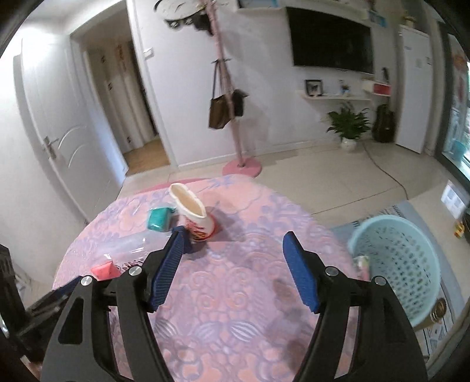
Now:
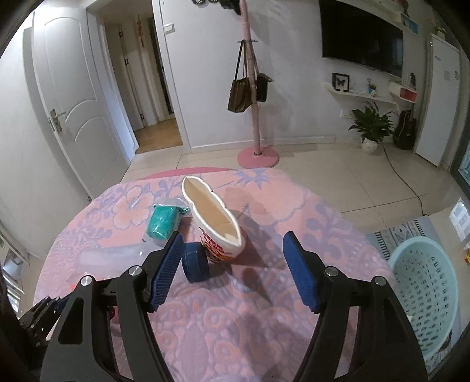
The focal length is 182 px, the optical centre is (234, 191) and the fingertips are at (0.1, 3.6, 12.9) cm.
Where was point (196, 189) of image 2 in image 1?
[180, 192]
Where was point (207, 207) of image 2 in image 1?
[189, 204]
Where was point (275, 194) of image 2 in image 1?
[238, 191]
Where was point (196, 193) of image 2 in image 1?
[181, 195]
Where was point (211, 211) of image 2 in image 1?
[192, 207]
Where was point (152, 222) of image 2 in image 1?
[151, 220]
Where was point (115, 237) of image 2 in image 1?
[122, 236]
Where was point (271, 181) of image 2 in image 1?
[236, 183]
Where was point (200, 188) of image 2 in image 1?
[183, 191]
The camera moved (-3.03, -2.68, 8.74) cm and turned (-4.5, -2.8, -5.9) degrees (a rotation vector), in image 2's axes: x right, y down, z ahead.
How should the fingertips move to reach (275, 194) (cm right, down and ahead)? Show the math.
Same point in image 1: (238, 191)
Lens distortion: too large to triangulate
Depth ≈ 24.1 cm
Right of the camera ≈ 5.6 cm
Down from the camera ≈ 0.5 cm
Offset = (right, down, depth) − fingertips = (5.6, 0.5, 24.1) − (0.1, 3.6, 12.9) = (5.5, -3.1, 11.2) cm
Would the fingertips close on that exact spot? no
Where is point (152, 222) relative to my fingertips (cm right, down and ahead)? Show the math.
Same point in image 1: (151, 220)
Lens distortion: small
Without the rotation = (151, 220) rotated by (4.5, 2.8, 5.9) degrees = (160, 197)
Shift in y = 197 − 222 = -25 px
Pixels from centre = 197 − 191 = 6 px
Depth = (focal length × move down − pixels from centre × move ahead) / shift = (182 × (-2.68) − 6 × 8.74) / (-25) = (-487.76 − 52.44) / (-25) = -540.2 / (-25) = 21.6 cm
Right of the camera ≈ -10.6 cm
Down from the camera ≈ 4.1 cm
Offset = (right, down, depth) − fingertips = (-10.6, 4.1, 21.6) − (0.1, 3.6, 12.9) = (-10.7, 0.5, 8.7) cm
Would the fingertips close on that exact spot? no
